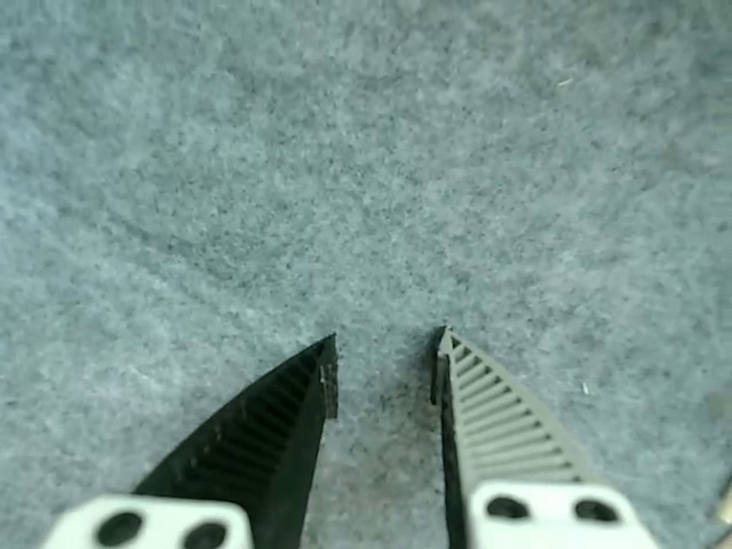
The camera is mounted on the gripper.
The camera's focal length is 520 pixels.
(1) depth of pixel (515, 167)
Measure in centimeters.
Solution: Approximately 11.9 centimeters
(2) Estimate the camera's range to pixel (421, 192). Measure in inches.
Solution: Approximately 4.7 inches
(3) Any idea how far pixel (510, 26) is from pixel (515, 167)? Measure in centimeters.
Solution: Approximately 3.0 centimeters
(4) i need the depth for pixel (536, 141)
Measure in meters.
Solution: Approximately 0.118 meters
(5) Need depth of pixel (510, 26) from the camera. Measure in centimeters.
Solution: Approximately 11.5 centimeters
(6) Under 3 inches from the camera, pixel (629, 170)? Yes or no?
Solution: No
